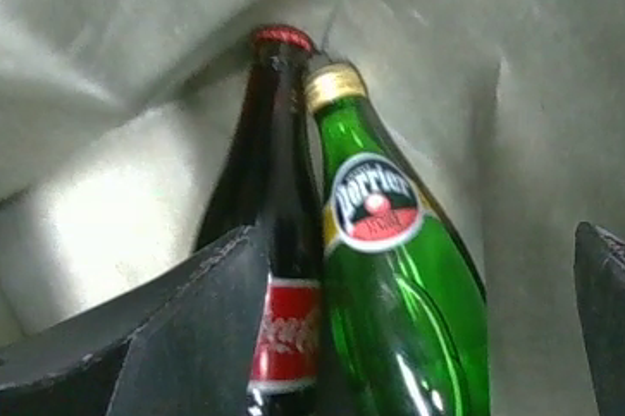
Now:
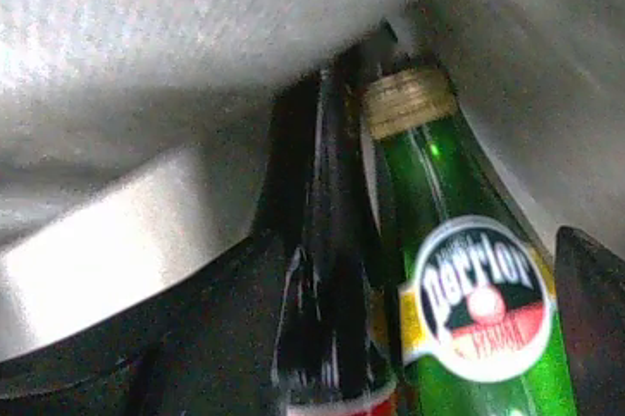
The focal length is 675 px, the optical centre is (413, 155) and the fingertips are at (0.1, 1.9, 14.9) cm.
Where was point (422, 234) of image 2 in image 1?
[338, 166]
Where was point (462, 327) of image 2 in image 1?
[361, 219]
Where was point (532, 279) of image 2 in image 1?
[410, 193]
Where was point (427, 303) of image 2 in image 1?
[339, 208]
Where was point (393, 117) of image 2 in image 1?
[321, 93]
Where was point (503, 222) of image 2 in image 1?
[392, 161]
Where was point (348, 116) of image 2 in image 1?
[295, 98]
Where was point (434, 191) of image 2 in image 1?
[347, 138]
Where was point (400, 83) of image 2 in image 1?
[326, 72]
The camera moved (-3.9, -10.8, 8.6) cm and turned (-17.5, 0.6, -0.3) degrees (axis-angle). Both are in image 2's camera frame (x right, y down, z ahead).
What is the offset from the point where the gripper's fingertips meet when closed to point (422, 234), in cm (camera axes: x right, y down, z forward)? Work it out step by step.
Same point in image 1: (338, 166)
Lens distortion: small
With the camera's turn undone = (338, 166) rotated by (17.5, -0.6, 0.3) degrees = (328, -46)
Shift in y = -46 - 234 = -280 px
Pixels from centre = -46 - 155 = -201 px
Depth = (focal length * move down - pixels from centre * move ahead) / shift = (675 * (-10.8) - (-201) * 8.6) / (-280) = (-7290 - (-1728.6)) / (-280) = -5561.4 / (-280) = 19.9 cm
Right of the camera = (x - centre x) * depth / focal length = (422 - 413) * 19.9 / 675 = 0.3 cm
Down from the camera = (y - centre y) * depth / focal length = (234 - 155) * 19.9 / 675 = 2.3 cm
From the fingertips = (right, down, depth) - fingertips = (0.3, 2.3, 19.9) - (0.1, 1.9, 14.9) = (0.2, 0.4, 5.0) cm
Between the fingers? no
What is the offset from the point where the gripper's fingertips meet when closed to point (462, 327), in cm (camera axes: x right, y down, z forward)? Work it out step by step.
Same point in image 1: (361, 219)
Lens distortion: small
With the camera's turn undone = (361, 219) rotated by (17.5, -0.6, 0.3) degrees = (353, 10)
Shift in y = 10 - 327 = -317 px
Pixels from centre = 10 - 155 = -145 px
Depth = (focal length * move down - pixels from centre * move ahead) / shift = (675 * (-10.8) - (-145) * 8.6) / (-317) = (-7290 - (-1247)) / (-317) = -6043 / (-317) = 19.1 cm
Right of the camera = (x - centre x) * depth / focal length = (462 - 413) * 19.1 / 675 = 1.4 cm
Down from the camera = (y - centre y) * depth / focal length = (327 - 155) * 19.1 / 675 = 4.9 cm
From the fingertips = (right, down, depth) - fingertips = (1.4, 4.9, 19.1) - (0.1, 1.9, 14.9) = (1.3, 3.0, 4.2) cm
Between the fingers? no
